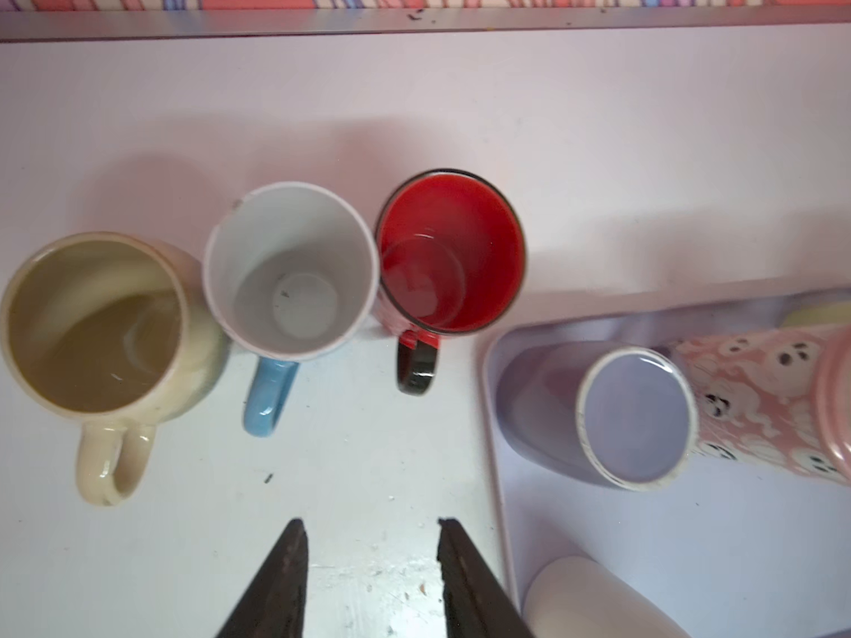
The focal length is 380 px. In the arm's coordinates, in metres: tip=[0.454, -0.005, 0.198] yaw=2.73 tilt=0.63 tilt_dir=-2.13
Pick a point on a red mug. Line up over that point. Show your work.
Red mug: at (451, 236)
Where the gripper would land: (342, 447)
Offset right in the image ≈ 0.077 m
Offset up in the image ≈ 0.143 m
Image right, in the arm's axes = (cos(yaw), sin(yaw)) = (cos(2.73), sin(2.73)) = (-0.916, 0.400)
Image up, in the arm's axes = (-sin(yaw), cos(yaw)) = (-0.400, -0.916)
Move = offset right · image right + offset up · image up = 0.077 · (-0.916, 0.400) + 0.143 · (-0.400, -0.916) = (-0.128, -0.100) m
Target = tip + move = (0.454, -0.005) + (-0.128, -0.100) = (0.326, -0.105) m
Distance to move = √((-0.128)² + (-0.100)²) = 0.162 m
Lined up before moving (within 0.02 m)? 0.162 ≥ 0.02, so no
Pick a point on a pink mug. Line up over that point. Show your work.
Pink mug: at (802, 393)
Where the gripper would land: (342, 447)
Offset right in the image ≈ 0.239 m
Offset up in the image ≈ 0.035 m
Image right, in the arm's axes = (cos(yaw), sin(yaw)) = (cos(2.73), sin(2.73)) = (-0.916, 0.400)
Image up, in the arm's axes = (-sin(yaw), cos(yaw)) = (-0.400, -0.916)
Move = offset right · image right + offset up · image up = 0.239 · (-0.916, 0.400) + 0.035 · (-0.400, -0.916) = (-0.233, 0.064) m
Target = tip + move = (0.454, -0.005) + (-0.233, 0.064) = (0.221, 0.059) m
Distance to move = √((-0.233)² + 0.064²) = 0.242 m
Lined up before moving (within 0.02 m)? 0.242 ≥ 0.02, so no
